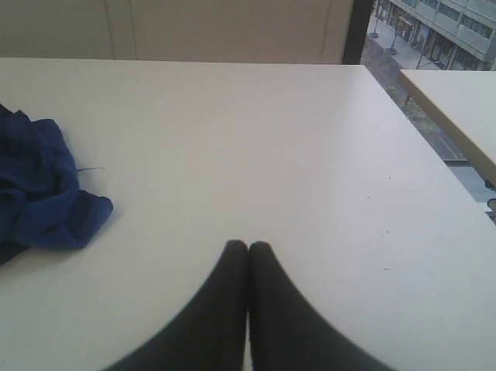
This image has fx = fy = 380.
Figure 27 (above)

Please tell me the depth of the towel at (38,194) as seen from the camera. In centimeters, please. roughly 36.5 cm
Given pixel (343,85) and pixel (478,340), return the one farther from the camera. pixel (343,85)
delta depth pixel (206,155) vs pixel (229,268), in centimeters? roughly 35.8 cm
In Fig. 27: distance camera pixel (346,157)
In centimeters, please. roughly 46.4 cm
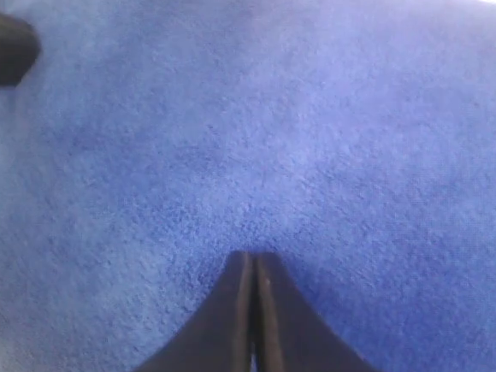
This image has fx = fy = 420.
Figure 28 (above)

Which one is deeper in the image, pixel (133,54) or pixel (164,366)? pixel (133,54)
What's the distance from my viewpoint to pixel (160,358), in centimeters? roughly 7.0 cm
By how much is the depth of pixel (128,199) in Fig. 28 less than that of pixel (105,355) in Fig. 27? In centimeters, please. 12.3 cm
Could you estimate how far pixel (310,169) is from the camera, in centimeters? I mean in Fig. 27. roughly 44.0 cm
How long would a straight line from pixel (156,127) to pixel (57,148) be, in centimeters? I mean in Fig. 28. roughly 3.3 cm
